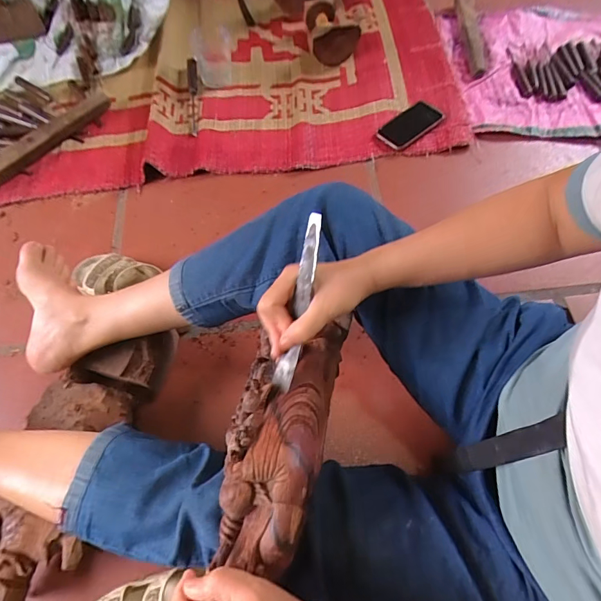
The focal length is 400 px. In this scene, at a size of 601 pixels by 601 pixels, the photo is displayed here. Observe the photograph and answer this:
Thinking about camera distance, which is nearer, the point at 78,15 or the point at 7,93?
the point at 7,93

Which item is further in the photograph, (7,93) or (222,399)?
(7,93)

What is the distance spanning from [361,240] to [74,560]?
0.49 m

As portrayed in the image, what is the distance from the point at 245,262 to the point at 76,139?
2.057 feet

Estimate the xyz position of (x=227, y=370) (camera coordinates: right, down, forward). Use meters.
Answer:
(-0.117, 0.111, 0.646)

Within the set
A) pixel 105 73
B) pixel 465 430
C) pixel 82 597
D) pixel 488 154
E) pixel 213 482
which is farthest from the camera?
pixel 105 73

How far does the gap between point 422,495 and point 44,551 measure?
17.05 inches

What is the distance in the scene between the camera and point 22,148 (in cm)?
79.8

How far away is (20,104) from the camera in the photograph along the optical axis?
0.87 m

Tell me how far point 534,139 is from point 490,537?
805 millimetres

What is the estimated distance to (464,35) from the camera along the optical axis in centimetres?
100.7

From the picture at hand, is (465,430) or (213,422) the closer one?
(465,430)

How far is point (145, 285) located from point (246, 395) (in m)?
0.22

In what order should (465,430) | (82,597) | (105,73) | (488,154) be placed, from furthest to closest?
(105,73) > (488,154) > (82,597) > (465,430)

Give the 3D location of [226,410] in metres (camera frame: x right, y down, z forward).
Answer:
(-0.117, 0.174, 0.637)

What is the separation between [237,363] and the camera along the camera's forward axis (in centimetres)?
65.3

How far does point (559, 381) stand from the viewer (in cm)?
35.8

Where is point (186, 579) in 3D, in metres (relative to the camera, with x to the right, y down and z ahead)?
(-0.085, 0.209, 0.303)

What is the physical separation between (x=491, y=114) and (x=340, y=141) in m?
0.34

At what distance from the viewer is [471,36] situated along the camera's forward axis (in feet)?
3.27

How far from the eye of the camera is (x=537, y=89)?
91.9 cm

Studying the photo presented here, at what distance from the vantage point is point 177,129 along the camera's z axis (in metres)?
0.88

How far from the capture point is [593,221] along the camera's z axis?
0.32 metres
